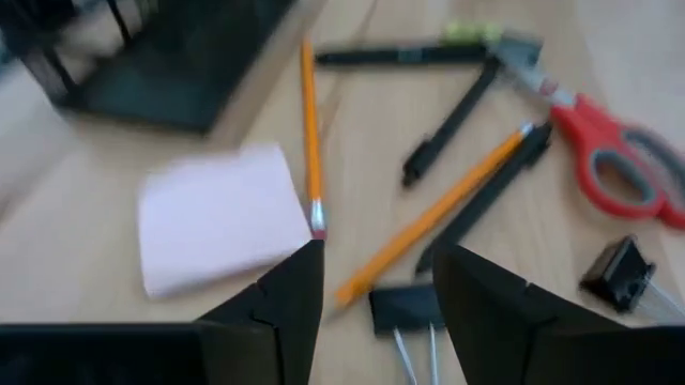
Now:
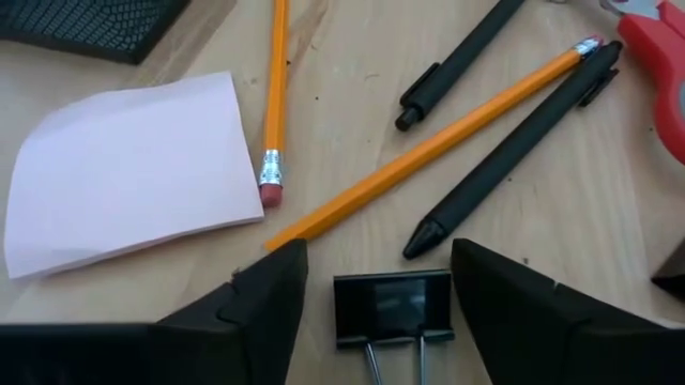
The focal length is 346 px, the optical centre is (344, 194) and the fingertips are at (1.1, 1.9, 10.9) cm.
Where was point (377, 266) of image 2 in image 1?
[398, 281]
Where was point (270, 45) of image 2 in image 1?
[304, 122]
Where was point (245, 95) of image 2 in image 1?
[291, 158]
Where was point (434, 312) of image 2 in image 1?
[438, 311]
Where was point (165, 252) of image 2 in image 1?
[251, 276]
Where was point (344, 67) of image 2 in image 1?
[359, 139]
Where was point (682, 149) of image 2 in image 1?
[593, 196]
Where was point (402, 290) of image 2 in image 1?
[416, 297]
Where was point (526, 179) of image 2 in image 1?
[493, 221]
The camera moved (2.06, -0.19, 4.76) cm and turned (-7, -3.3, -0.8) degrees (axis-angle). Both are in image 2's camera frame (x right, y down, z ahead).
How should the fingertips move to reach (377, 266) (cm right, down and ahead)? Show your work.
In image 1: (398, 281)
Lens distortion: small
Without the rotation = (398, 281) rotated by (7, 3.3, 0.8) degrees = (416, 239)
Shift in x = 416 - 377 = 39 px
Pixels from centre = 416 - 344 = 72 px
Depth = (focal length × move right - pixels from centre × move ahead) / shift = (346 × 2.06 - 72 × 4.76) / 39 = (712.76 - 342.72) / 39 = 370.04 / 39 = 9.5 cm
Right of the camera = (x - centre x) × depth / focal length = (377 - 344) × 9.5 / 346 = 0.9 cm
Down from the camera = (y - centre y) × depth / focal length = (266 - 194) × 9.5 / 346 = 2.0 cm
Offset = (right, down, depth) - fingertips = (0.9, 2.0, 9.5) - (1.1, 1.9, 10.9) = (-0.2, 0.1, -1.4) cm
Between the fingers? yes
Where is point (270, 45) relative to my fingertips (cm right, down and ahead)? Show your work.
In image 1: (304, 122)
Lens distortion: small
Without the rotation = (304, 122) rotated by (7, 3.3, 0.8) degrees = (324, 77)
Shift in x = 324 - 270 = 54 px
Pixels from centre = 324 - 344 = -20 px
Depth = (focal length × move right - pixels from centre × move ahead) / shift = (346 × 2.06 - (-20) × 4.76) / 54 = (712.76 - (-95.2)) / 54 = 807.96 / 54 = 15.0 cm
Right of the camera = (x - centre x) × depth / focal length = (270 - 344) × 15.0 / 346 = -3.2 cm
Down from the camera = (y - centre y) × depth / focal length = (45 - 194) × 15.0 / 346 = -6.5 cm
Offset = (right, down, depth) - fingertips = (-3.2, -6.5, 15.0) - (1.1, 1.9, 10.9) = (-4.3, -8.4, 4.1) cm
Between the fingers? no
